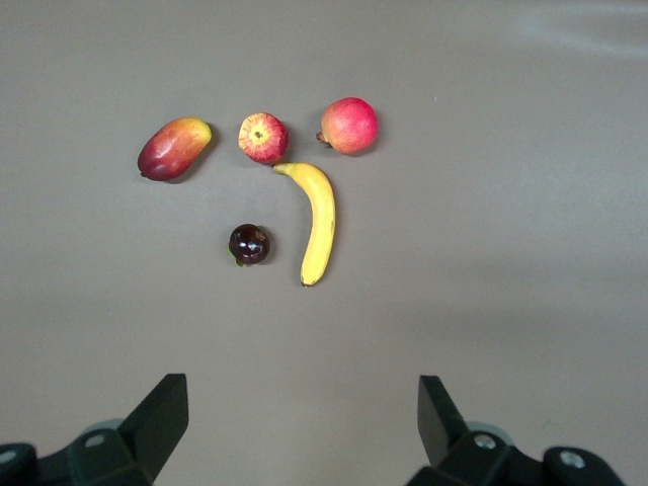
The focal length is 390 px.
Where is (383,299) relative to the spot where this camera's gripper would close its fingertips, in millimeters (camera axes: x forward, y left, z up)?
(445, -97, -18)

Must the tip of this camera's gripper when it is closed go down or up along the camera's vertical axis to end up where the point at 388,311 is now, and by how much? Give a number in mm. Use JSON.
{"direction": "down", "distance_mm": 37}

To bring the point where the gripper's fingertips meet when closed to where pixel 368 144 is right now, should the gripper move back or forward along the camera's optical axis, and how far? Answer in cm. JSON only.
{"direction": "forward", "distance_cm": 39.0}

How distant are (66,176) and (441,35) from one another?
24.73 inches

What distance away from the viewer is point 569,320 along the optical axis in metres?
0.591

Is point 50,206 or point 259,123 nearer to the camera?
point 259,123

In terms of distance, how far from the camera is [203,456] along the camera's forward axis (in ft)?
2.140

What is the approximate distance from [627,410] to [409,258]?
40.5 cm

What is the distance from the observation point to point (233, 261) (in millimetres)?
623

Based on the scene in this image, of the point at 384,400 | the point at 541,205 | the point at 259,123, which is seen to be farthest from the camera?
the point at 384,400

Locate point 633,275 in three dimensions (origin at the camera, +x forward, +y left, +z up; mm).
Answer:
(579, -456, -43)

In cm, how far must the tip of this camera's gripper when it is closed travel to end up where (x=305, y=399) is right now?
50.2

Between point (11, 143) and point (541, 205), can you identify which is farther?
point (11, 143)

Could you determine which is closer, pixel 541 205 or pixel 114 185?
pixel 541 205

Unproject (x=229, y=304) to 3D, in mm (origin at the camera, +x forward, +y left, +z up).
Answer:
(629, 157, -91)

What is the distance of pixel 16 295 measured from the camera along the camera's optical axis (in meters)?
0.654

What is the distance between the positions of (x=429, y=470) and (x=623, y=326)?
65.7cm

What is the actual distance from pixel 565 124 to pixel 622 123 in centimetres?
7.9

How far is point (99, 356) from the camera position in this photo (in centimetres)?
65.2

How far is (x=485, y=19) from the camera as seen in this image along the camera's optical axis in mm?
569

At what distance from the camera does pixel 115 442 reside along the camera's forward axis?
104 mm

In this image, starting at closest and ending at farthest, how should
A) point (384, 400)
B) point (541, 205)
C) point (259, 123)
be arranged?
point (259, 123) → point (541, 205) → point (384, 400)

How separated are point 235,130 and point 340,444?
1.736 feet

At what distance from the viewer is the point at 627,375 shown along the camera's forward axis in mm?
590

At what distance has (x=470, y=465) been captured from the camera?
0.095 meters

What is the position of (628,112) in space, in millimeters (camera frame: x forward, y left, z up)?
(564, -437, 195)

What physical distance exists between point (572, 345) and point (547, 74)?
0.407 m
